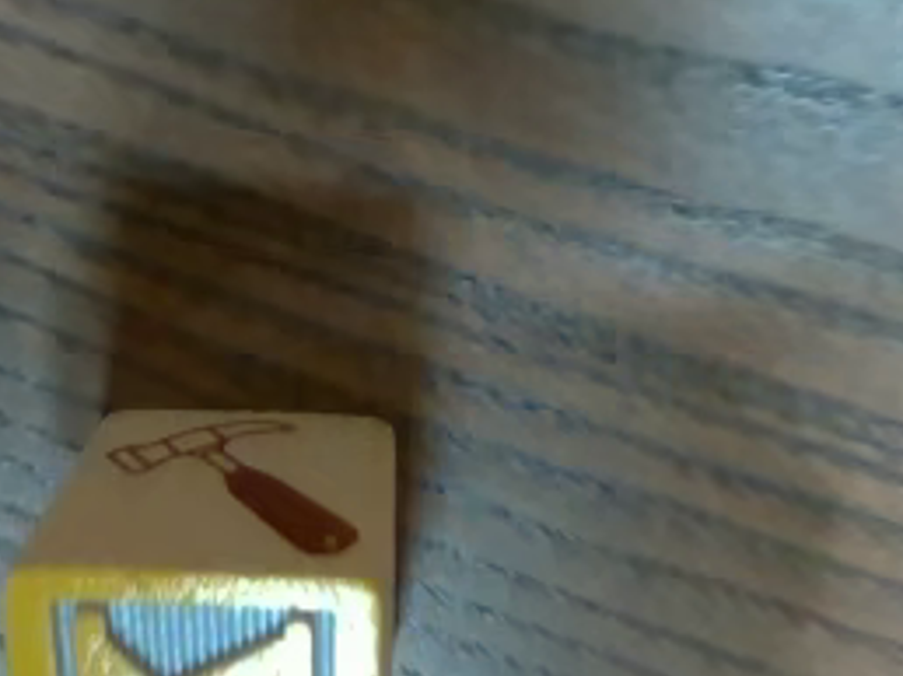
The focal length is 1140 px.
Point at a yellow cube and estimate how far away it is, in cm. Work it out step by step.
Pixel: (201, 579)
Edge pixels: (8, 633), (385, 644)
Size in the image = √((385 − 8)² + (644 − 633)²) = 377 px
Real size ≈ 3.0 cm
Distance = focal length × real size / size in the image = 1140 × 3.0 / 377 = 9.1 cm
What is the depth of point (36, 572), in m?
0.089
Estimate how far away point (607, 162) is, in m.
0.107
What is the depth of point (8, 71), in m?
0.107
